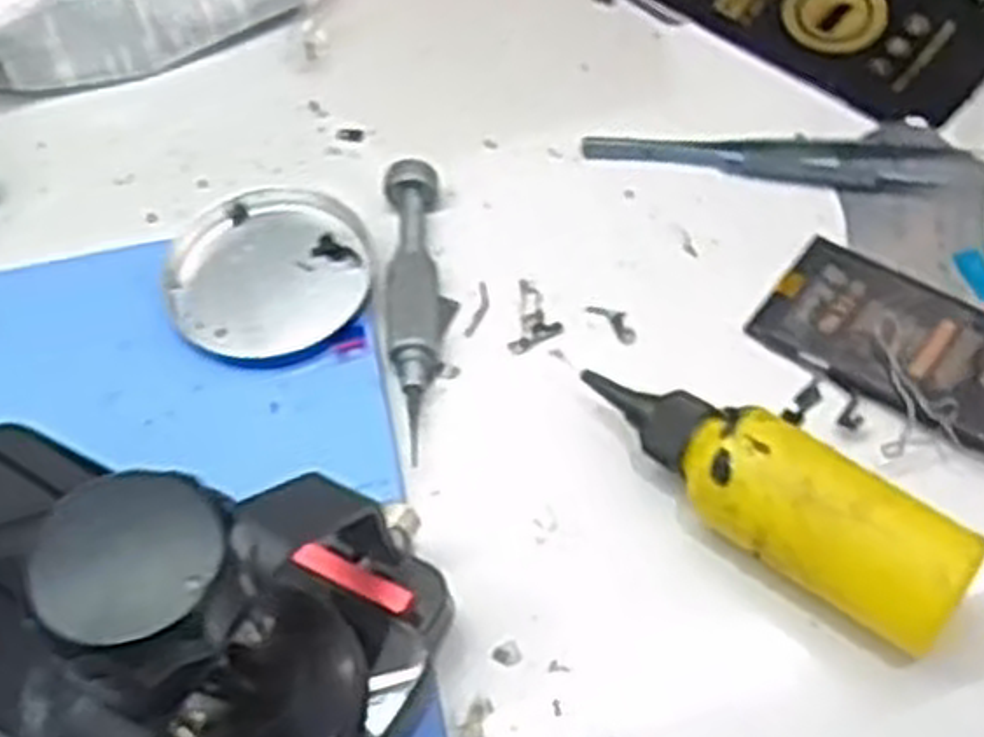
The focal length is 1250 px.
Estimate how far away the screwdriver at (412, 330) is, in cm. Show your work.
Edge pixels: (399, 160), (416, 466)
Physical span across the view: about 9.6 cm
Span in pixels = sqrt((416 - 399)^2 + (466 - 160)^2) = 306 px
Depth = focal length * physical span / span in pixels = 1250 * 9.6 / 306 = 39.2 cm
